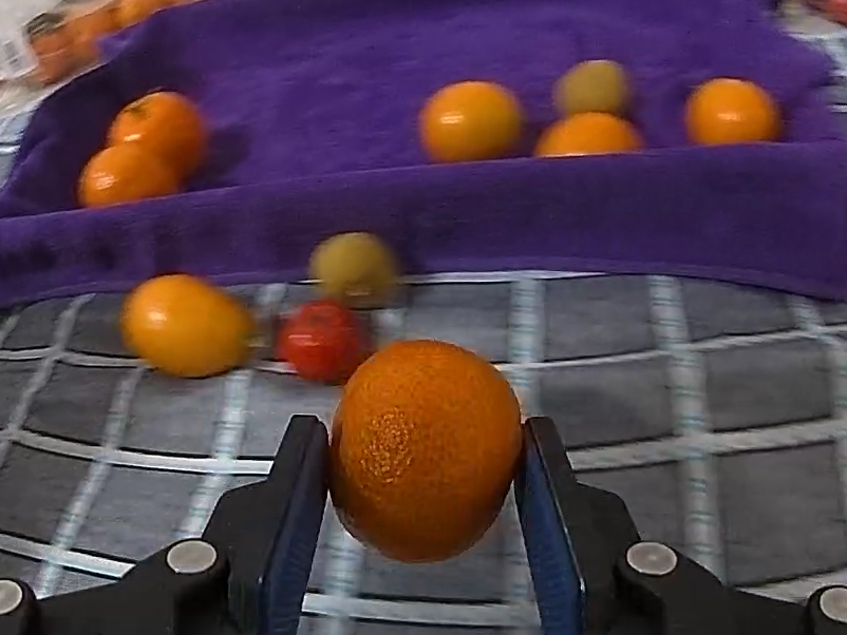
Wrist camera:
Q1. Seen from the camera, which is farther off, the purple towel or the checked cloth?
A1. purple towel

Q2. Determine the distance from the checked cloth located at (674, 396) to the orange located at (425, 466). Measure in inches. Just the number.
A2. 3.1

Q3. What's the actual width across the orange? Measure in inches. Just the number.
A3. 1.3

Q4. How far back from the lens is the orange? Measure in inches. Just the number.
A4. 4.1

